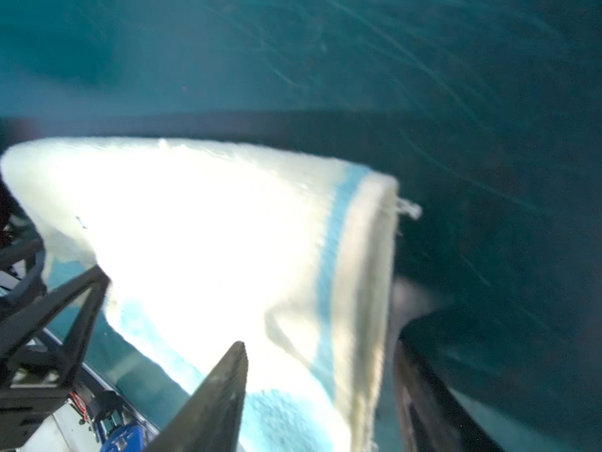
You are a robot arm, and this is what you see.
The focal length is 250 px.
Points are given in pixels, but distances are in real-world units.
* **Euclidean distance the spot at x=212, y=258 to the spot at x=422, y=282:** 3 inches
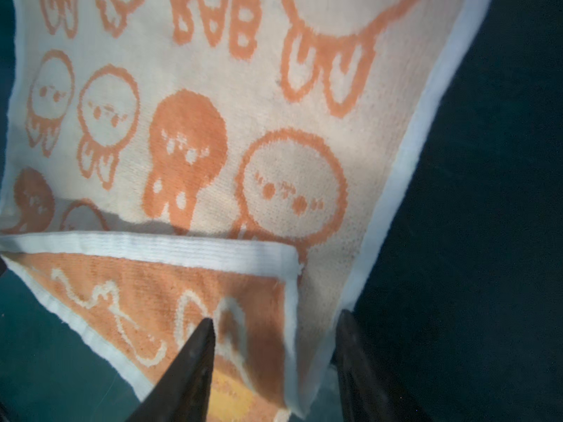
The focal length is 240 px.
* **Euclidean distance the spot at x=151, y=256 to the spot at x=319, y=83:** 4 inches
